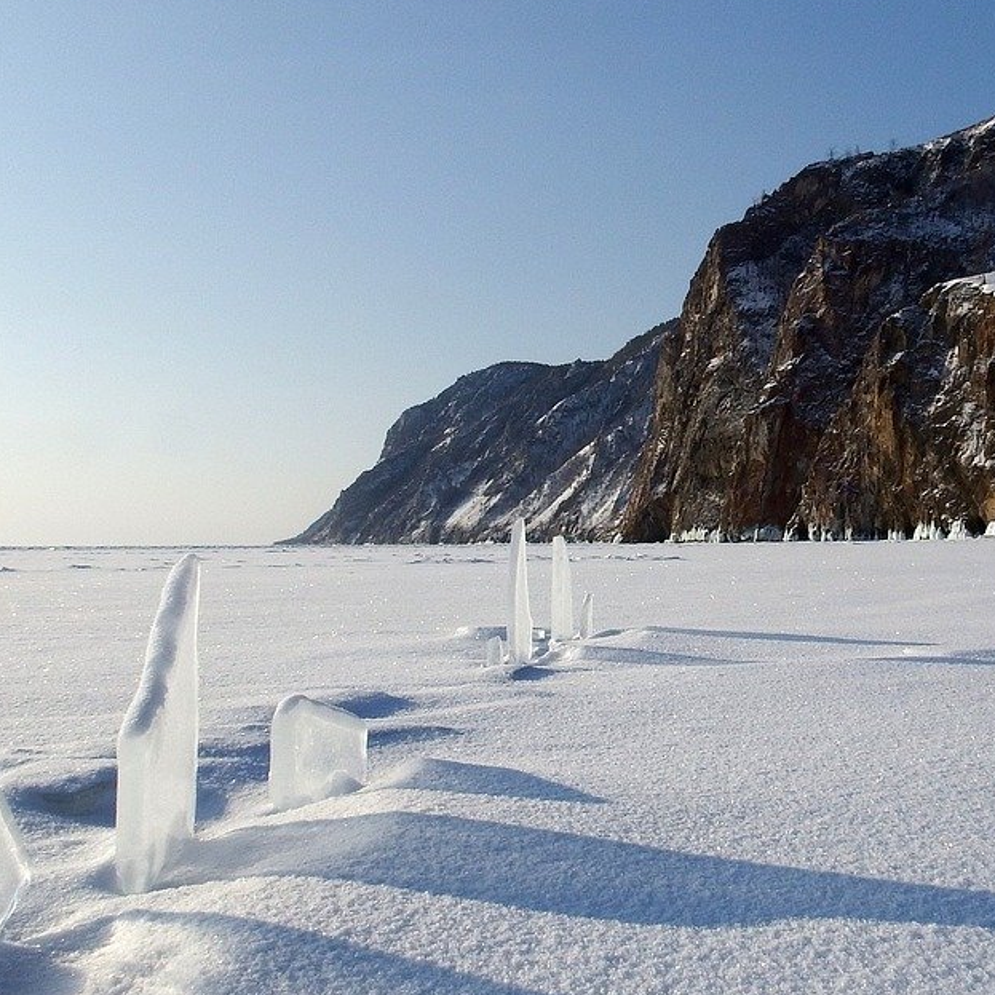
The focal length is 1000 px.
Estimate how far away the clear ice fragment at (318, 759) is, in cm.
214.5
